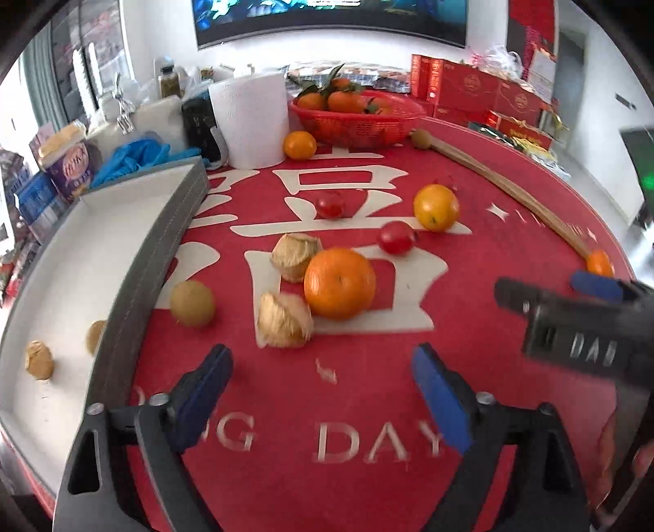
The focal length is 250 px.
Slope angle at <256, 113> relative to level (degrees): 88
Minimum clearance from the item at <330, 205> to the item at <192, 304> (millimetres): 91
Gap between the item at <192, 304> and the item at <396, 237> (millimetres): 100
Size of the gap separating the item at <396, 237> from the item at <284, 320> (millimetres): 63
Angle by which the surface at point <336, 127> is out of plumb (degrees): 27
